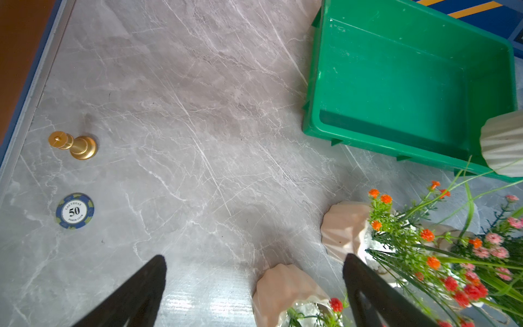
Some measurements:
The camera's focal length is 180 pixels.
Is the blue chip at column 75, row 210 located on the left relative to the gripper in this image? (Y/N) Y
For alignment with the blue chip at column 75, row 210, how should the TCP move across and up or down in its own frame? The gripper should go 0.226 metres to the left and 0.067 metres down.
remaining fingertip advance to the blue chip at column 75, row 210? Still 0.115 metres.
